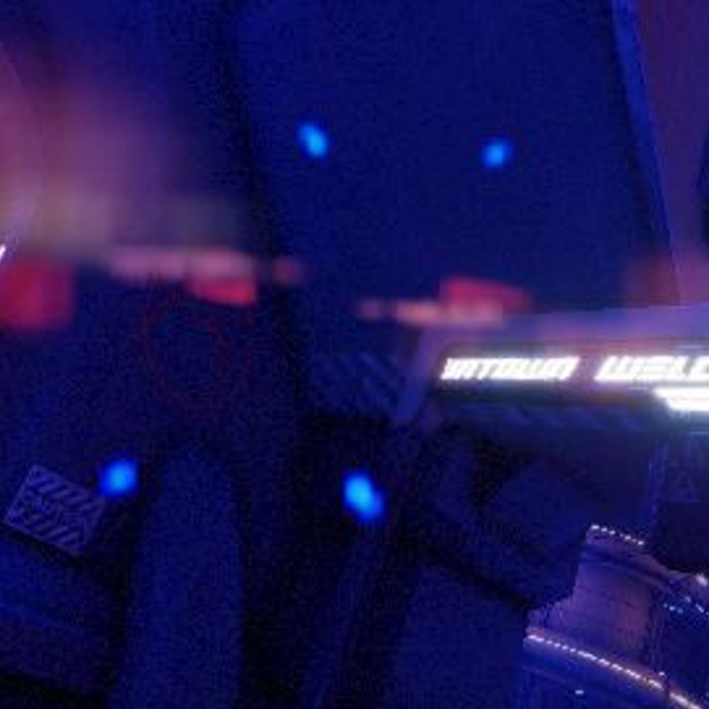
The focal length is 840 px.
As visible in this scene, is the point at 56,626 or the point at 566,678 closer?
the point at 56,626

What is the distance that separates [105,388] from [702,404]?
5.94m

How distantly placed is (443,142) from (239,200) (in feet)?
9.73

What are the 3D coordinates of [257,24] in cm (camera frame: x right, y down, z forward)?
(-113, -384, 940)

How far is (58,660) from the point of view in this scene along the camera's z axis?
7.70 meters

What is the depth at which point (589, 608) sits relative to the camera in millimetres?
33708

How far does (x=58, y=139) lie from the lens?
11.1 meters

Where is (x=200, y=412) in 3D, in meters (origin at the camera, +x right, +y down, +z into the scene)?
(-1.78, 0.62, 9.61)

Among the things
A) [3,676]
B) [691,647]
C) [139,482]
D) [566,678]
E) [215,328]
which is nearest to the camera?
[3,676]

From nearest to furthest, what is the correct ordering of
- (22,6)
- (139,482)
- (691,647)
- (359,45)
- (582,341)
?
(582,341) → (359,45) → (139,482) → (22,6) → (691,647)

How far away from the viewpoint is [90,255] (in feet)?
31.7

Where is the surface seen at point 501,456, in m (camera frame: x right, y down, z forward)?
(1.62, 1.10, 9.48)

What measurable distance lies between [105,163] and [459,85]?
4.70 meters

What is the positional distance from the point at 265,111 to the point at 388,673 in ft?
20.8

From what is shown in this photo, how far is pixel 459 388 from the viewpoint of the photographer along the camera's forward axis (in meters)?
6.54

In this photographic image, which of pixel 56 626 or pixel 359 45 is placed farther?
pixel 359 45

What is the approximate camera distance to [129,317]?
8.97 m

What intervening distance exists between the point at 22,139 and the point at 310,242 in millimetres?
5018

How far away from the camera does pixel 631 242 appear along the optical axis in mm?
7104

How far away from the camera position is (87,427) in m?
8.64

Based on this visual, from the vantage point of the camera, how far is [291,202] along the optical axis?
986 cm

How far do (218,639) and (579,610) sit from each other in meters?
28.4

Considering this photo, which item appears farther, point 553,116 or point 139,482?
point 139,482
